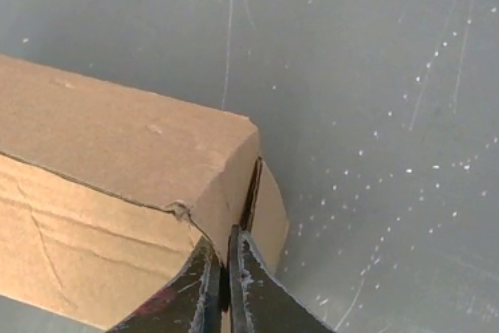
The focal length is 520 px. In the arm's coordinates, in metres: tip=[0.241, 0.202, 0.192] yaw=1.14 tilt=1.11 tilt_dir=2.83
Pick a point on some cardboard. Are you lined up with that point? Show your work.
Cardboard: at (57, 190)
Where the gripper would land if lowered vertically: (301, 268)
Offset right in the picture ≈ -0.049 m
Offset up in the picture ≈ 0.015 m
Picture right, in the arm's axes = (cos(yaw), sin(yaw)) = (cos(1.14), sin(1.14)) = (0.418, 0.909)
Picture up, in the arm's axes = (-sin(yaw), cos(yaw)) = (-0.909, 0.418)
Move = offset right * picture right + offset up * picture up = -0.049 * (0.418, 0.909) + 0.015 * (-0.909, 0.418) = (-0.034, -0.038) m
Goal = tip + move = (0.241, 0.202) + (-0.034, -0.038) = (0.207, 0.164) m
Length of the move = sqrt((-0.034)^2 + (-0.038)^2) = 0.051 m
Lined up (within 0.02 m)? 0.051 >= 0.02, so no
